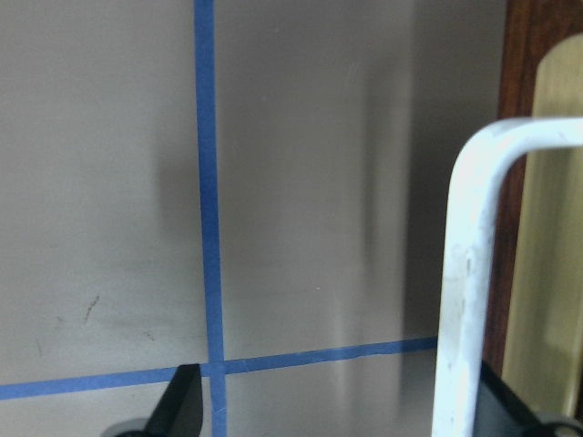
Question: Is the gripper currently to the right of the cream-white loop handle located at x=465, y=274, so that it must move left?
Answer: no

